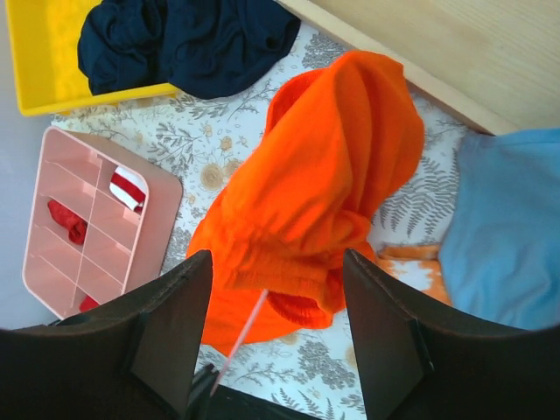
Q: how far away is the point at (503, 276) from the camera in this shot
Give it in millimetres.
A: 327 mm
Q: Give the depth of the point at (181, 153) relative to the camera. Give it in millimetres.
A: 530 mm
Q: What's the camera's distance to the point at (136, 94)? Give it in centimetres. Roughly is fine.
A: 47 cm
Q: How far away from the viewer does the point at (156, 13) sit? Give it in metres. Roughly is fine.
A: 0.47 m
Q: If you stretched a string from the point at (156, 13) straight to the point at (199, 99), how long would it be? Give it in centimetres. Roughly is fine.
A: 12 cm
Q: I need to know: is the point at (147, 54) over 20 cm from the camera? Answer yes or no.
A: yes
